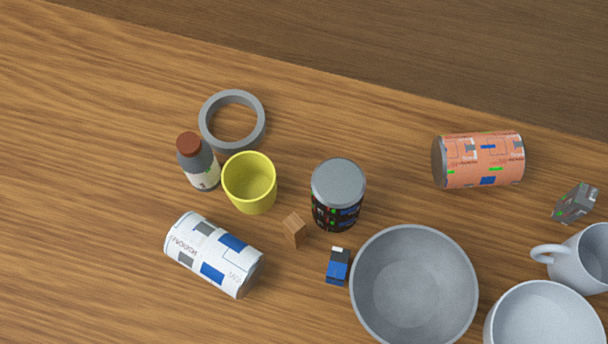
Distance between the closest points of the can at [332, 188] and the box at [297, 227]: 0.9 in
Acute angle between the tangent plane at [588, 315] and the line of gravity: 5°
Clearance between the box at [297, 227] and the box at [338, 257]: 1.5 in
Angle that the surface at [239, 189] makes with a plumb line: 90°
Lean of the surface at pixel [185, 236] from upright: 84°
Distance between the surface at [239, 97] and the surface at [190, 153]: 6.8 in
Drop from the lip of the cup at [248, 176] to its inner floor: 2.6 in
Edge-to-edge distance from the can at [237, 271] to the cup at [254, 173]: 1.4 in
